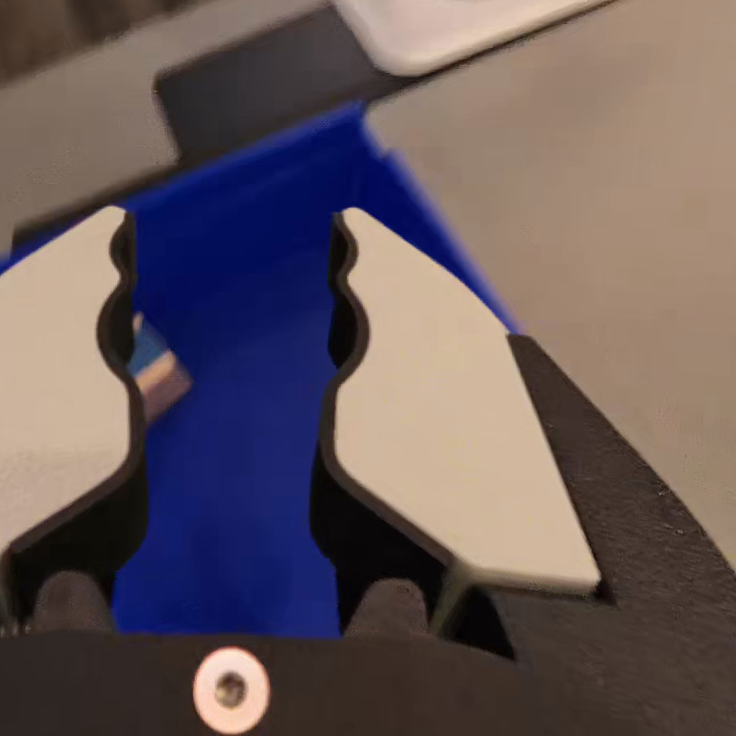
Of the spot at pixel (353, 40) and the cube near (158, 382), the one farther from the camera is the spot at pixel (353, 40).
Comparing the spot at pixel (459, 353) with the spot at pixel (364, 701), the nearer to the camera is the spot at pixel (364, 701).
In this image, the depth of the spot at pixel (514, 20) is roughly 0.438 m.
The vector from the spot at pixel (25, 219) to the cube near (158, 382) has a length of 0.196 m.
